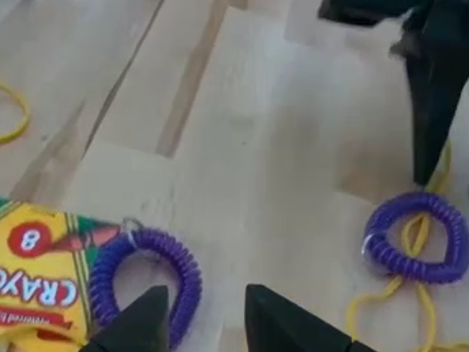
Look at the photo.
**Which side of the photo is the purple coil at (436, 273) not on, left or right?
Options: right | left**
left

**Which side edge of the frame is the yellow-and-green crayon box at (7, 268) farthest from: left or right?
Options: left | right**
right

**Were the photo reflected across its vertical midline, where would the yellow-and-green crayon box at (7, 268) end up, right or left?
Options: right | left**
right

